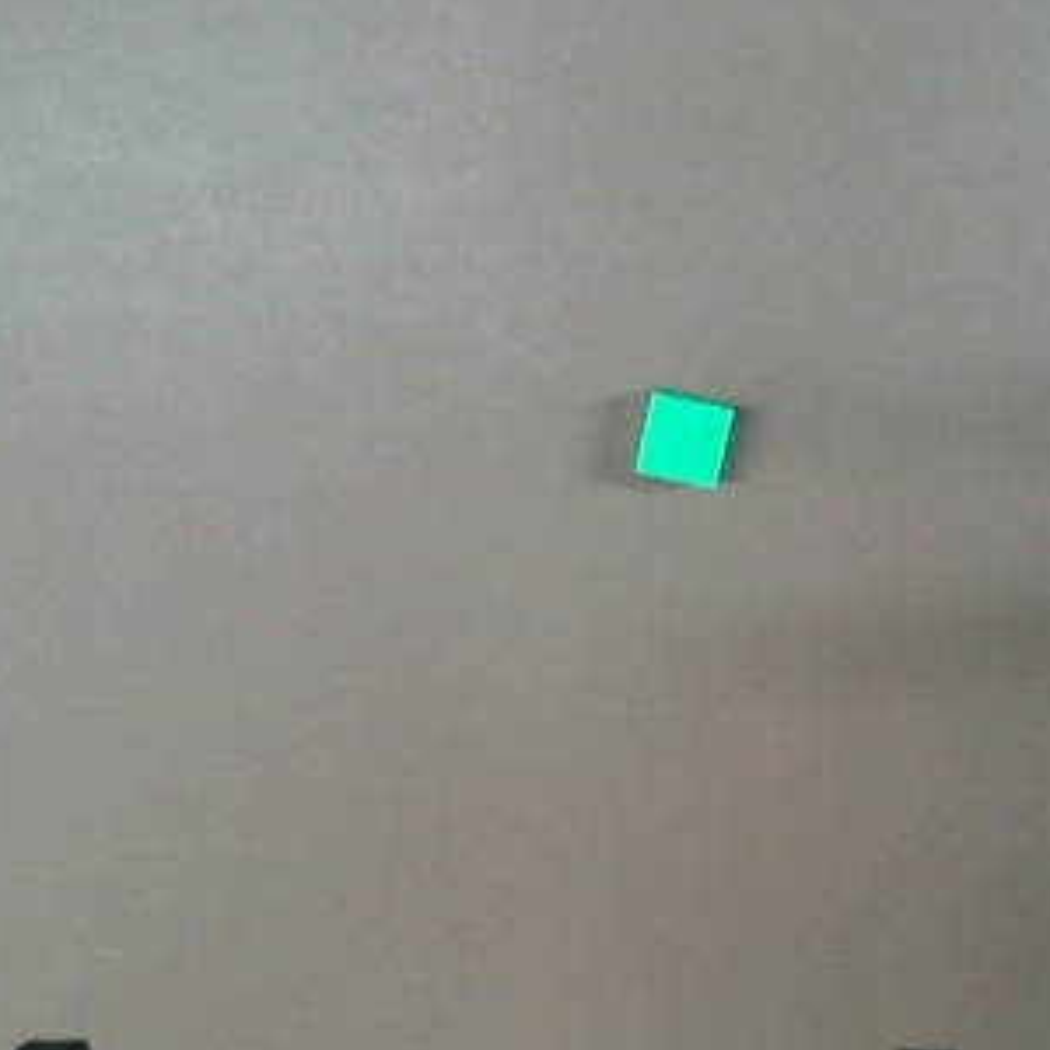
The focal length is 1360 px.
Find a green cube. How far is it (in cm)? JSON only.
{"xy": [684, 439], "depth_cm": 57.6}
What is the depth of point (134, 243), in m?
0.596
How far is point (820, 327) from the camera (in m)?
0.592
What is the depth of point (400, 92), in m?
0.576
